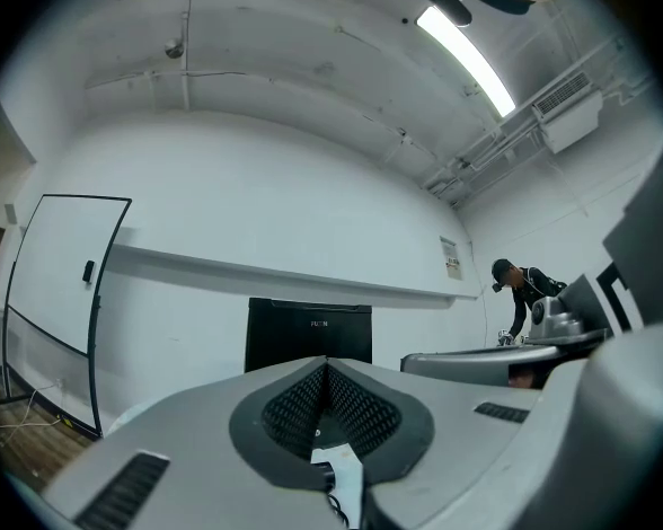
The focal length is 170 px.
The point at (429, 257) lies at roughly 1.656 meters from the camera.
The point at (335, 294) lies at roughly 1.228 meters from the camera.
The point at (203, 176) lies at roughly 0.955 meters from the camera.
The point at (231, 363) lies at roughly 0.827 meters from the camera.
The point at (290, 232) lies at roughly 1.093 meters from the camera.
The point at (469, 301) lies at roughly 2.015 meters from the camera.
